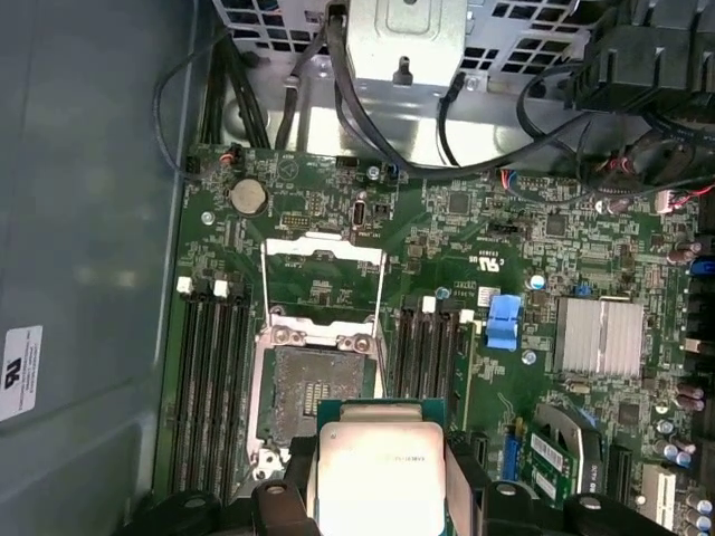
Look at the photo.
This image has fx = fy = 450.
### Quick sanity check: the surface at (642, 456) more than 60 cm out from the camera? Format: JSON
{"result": false}

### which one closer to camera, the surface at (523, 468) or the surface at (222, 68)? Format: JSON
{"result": "surface at (523, 468)"}

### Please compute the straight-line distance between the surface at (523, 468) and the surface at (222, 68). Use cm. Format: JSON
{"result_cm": 29.3}

